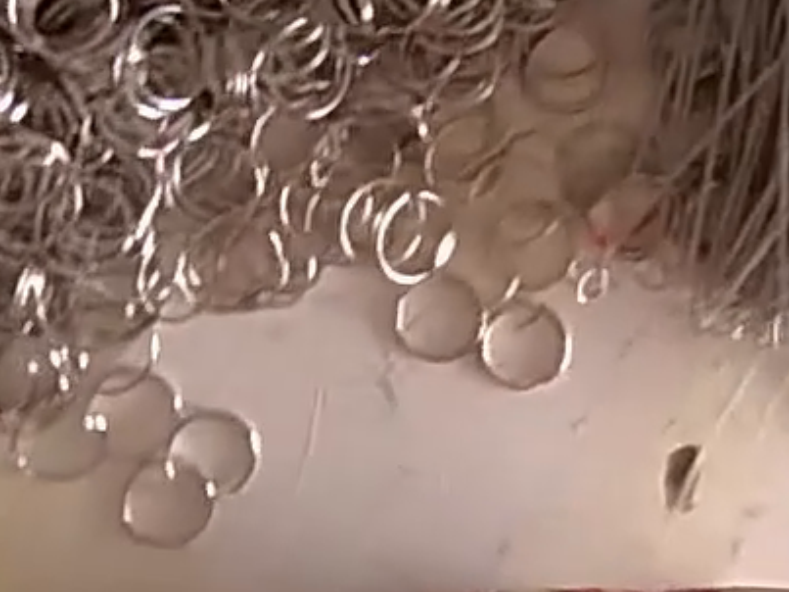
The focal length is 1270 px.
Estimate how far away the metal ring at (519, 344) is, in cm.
35.1
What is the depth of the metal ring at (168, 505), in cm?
34.0
